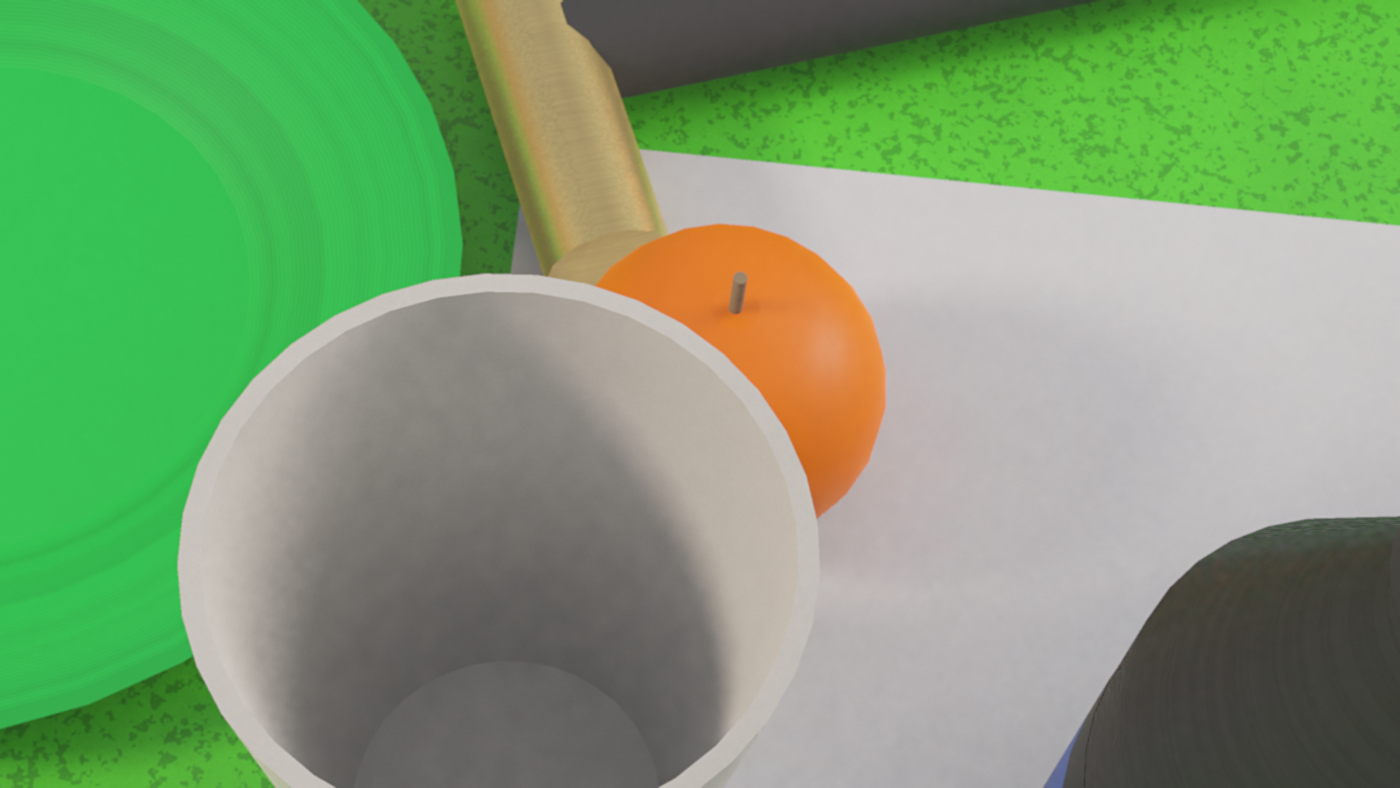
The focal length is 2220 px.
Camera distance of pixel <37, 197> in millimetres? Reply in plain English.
456 mm or so.

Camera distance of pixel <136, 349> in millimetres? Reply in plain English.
441 mm or so.

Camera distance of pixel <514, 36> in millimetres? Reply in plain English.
456 mm or so.

